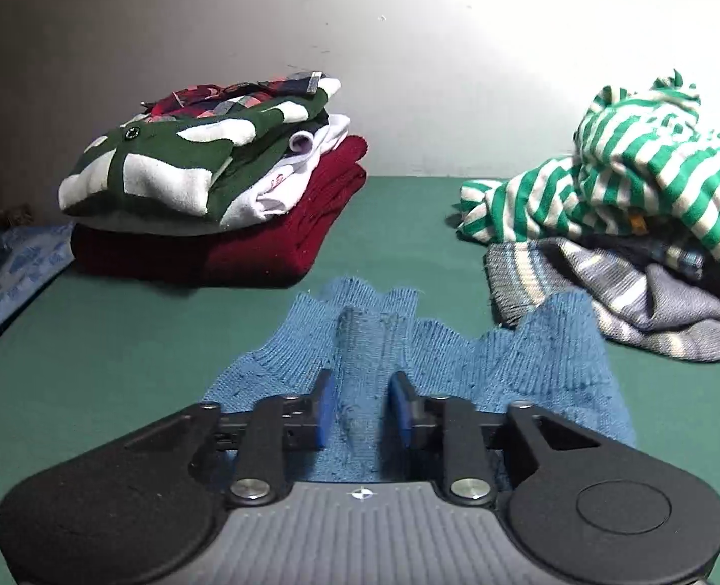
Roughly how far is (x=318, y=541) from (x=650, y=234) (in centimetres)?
25.2

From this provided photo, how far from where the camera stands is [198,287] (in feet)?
0.903

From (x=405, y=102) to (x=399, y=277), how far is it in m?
0.208

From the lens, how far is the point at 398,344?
149 mm

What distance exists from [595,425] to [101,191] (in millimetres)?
332

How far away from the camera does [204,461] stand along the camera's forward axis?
6.7 cm

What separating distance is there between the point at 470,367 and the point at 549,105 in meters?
0.291

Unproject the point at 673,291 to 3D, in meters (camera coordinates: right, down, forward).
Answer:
(0.189, 0.001, 0.168)

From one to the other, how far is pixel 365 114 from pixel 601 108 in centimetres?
24.7

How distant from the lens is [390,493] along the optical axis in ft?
0.192

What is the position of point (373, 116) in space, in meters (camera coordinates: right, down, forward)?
(0.014, -0.185, 0.365)

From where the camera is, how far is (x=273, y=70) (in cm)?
35.7

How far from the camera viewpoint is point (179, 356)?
218 mm

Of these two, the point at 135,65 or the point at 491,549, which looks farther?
the point at 135,65

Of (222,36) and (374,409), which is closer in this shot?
(374,409)

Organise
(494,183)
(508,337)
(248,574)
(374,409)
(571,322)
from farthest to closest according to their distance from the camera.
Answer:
1. (494,183)
2. (508,337)
3. (571,322)
4. (374,409)
5. (248,574)

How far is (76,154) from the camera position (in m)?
0.501

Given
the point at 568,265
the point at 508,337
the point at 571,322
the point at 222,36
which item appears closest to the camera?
the point at 571,322

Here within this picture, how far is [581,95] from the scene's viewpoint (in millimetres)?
285

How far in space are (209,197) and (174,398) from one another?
0.125m

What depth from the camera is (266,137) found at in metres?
0.250

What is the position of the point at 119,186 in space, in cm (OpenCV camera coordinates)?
(-17.4, -7.5, 22.2)

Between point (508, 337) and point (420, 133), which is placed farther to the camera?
point (420, 133)
